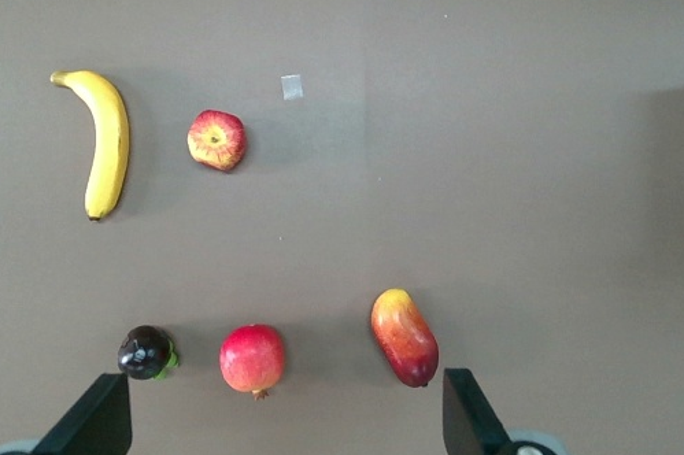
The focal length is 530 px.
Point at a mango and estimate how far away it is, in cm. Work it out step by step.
Position in the image: (406, 339)
Opposite edges: (381, 295), (429, 381)
Apparent span = √((429 - 381)² + (381 - 295)²) = 98 px
Physical span ≈ 11.5 cm
Distance = focal length × physical span / apparent span = 530 × 11.5 / 98 = 62.2 cm
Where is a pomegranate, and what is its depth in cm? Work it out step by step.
Position in the image: (251, 358)
Opposite edges: (252, 325), (252, 394)
Apparent span = 394 - 325 = 69 px
Physical span ≈ 7.7 cm
Distance = focal length × physical span / apparent span = 530 × 7.7 / 69 = 59.1 cm
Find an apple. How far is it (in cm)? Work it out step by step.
Position in the image: (218, 140)
Opposite edges: (188, 131), (246, 148)
Apparent span = √((246 - 188)² + (148 - 131)²) = 60 px
Physical span ≈ 6.9 cm
Distance = focal length × physical span / apparent span = 530 × 6.9 / 60 = 61.0 cm
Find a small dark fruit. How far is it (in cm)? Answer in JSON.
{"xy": [145, 352], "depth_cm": 62.4}
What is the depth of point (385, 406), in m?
0.678
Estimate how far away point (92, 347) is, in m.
0.672
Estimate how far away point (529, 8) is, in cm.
67.7
